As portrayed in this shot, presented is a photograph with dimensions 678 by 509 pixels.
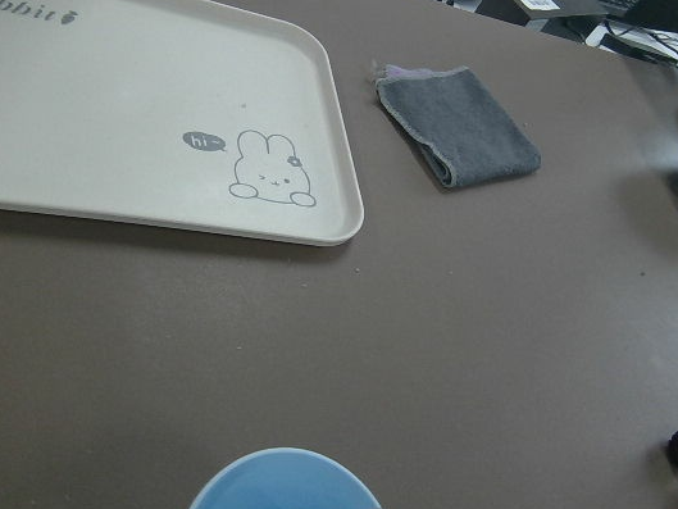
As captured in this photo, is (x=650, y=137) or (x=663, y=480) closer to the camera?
(x=663, y=480)

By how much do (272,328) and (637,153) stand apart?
490mm

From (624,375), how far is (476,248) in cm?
13.6

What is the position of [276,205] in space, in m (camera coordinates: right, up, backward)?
(-0.041, 0.031, -0.383)

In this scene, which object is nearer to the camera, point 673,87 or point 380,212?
point 380,212

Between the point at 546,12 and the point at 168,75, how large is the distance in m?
0.651

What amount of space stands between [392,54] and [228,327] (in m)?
0.338

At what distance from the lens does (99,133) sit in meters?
0.356

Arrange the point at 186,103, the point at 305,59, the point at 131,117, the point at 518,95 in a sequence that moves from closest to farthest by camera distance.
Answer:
the point at 131,117
the point at 186,103
the point at 305,59
the point at 518,95

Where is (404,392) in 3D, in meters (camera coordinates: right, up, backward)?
(0.037, -0.079, -0.346)

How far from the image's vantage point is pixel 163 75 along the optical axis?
1.337 ft

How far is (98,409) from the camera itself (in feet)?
0.888

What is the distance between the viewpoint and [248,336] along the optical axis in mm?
323

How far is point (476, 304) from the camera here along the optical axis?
0.410 meters

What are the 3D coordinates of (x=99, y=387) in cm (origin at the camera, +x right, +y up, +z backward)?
(-11.2, -6.2, -27.6)

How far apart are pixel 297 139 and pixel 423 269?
13.0cm

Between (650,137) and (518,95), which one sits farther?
(650,137)

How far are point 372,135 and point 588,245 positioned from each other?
0.672ft

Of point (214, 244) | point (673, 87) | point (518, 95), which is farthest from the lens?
point (673, 87)

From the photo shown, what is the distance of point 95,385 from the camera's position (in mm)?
276

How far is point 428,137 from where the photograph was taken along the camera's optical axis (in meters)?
0.483

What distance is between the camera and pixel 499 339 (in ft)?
1.316

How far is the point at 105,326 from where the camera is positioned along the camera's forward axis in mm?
293
